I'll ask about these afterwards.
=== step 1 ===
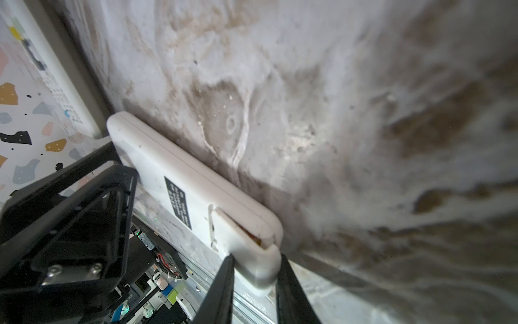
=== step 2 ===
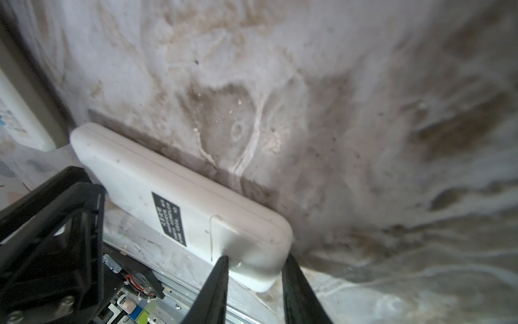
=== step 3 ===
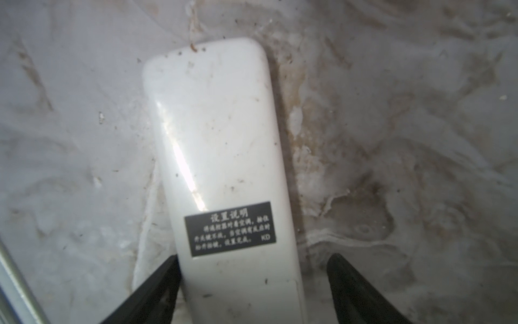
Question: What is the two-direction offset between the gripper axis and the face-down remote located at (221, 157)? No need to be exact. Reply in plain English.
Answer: The in-plane displacement between the gripper axis and the face-down remote located at (221, 157) amounts to 13 mm left and 55 mm up.

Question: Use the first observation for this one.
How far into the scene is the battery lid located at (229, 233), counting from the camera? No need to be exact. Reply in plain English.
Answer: The depth of the battery lid located at (229, 233) is 81 mm.

